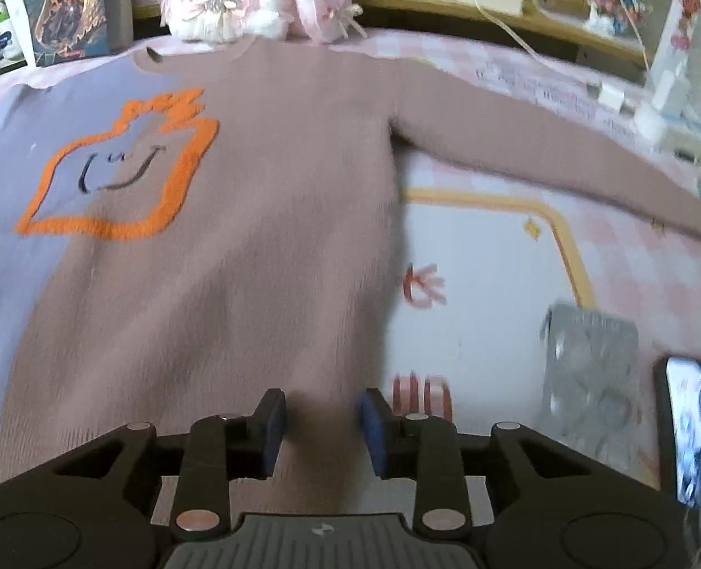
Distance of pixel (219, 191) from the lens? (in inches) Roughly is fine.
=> 9
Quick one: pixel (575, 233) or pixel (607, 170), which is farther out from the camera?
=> pixel (607, 170)
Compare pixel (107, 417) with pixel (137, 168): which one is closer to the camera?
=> pixel (107, 417)
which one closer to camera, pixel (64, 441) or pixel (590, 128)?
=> pixel (64, 441)
